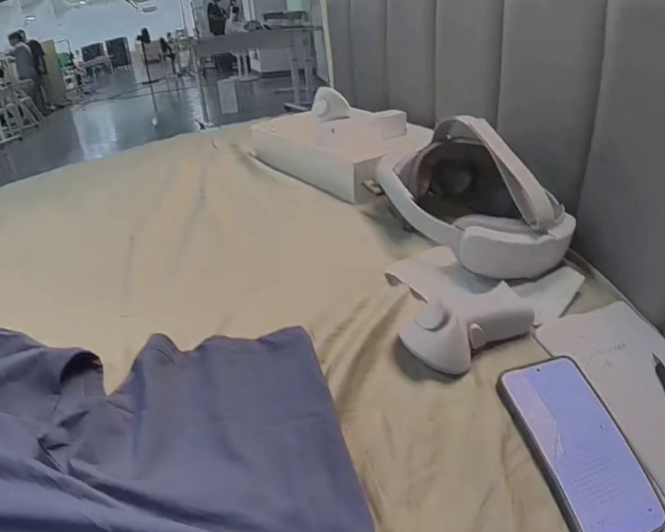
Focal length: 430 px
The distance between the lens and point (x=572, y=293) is 41.5 centimetres.
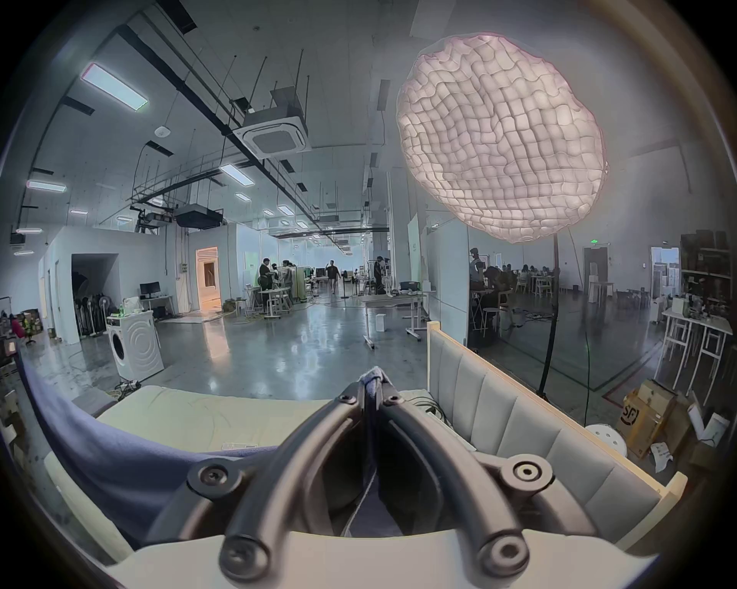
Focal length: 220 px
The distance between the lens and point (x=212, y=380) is 204.9 centimetres.
